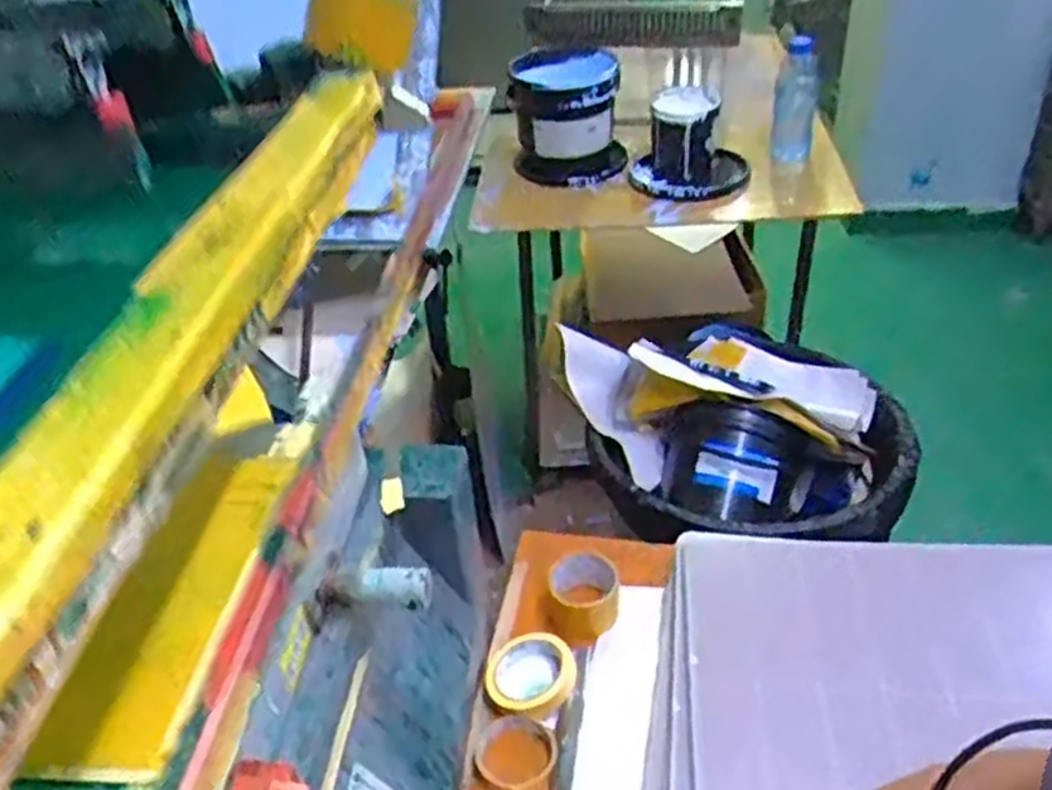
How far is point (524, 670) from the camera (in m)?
0.993
